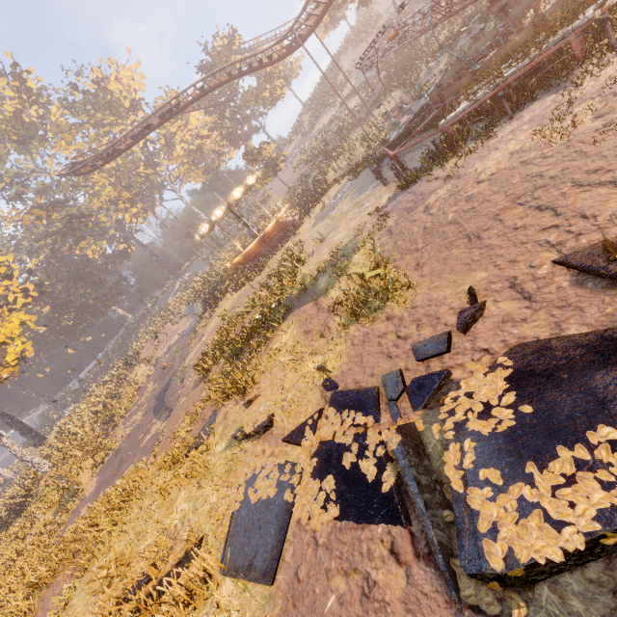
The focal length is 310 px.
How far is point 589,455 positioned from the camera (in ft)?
8.17

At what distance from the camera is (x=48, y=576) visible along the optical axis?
8.55m

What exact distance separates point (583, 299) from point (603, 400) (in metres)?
1.46

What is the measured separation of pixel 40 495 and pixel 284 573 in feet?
77.0

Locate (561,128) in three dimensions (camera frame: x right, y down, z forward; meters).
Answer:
(4.78, -3.39, 5.82)

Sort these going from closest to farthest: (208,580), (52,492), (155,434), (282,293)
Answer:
(208,580) → (282,293) → (155,434) → (52,492)

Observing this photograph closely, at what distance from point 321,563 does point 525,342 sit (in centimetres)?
367

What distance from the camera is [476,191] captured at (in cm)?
672

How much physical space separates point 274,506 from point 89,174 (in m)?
60.6

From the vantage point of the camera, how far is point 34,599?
856cm

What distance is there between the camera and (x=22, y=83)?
46500 millimetres

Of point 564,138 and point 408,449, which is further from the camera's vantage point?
point 564,138

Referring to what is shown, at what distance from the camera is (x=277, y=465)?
5598 mm

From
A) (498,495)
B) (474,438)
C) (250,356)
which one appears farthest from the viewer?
(250,356)

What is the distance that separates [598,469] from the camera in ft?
7.84

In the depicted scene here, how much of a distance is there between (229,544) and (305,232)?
16.8m

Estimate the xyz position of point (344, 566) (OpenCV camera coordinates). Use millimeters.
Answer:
(412, 2936, 3512)

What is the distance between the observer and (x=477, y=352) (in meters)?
4.22

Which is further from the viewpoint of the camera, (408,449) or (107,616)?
(107,616)

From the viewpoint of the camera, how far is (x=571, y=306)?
12.2 ft

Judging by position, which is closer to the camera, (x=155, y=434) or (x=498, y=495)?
(x=498, y=495)

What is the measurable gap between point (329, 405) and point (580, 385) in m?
3.59

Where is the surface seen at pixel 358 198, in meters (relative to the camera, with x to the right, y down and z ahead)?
(2.51, -5.59, 15.62)
